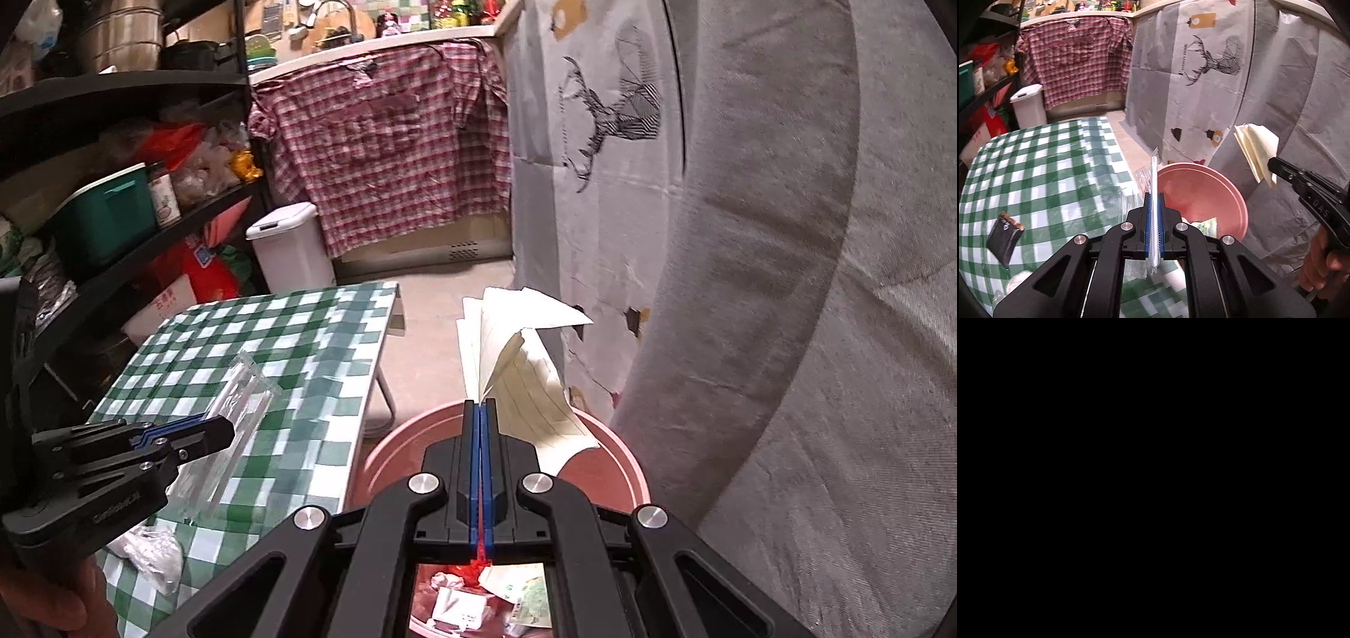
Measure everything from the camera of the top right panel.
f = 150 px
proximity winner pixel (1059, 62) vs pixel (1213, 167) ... Pixel (1213, 167)
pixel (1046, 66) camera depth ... 642 millimetres
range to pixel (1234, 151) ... 335 millimetres
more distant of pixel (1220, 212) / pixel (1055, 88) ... Pixel (1055, 88)
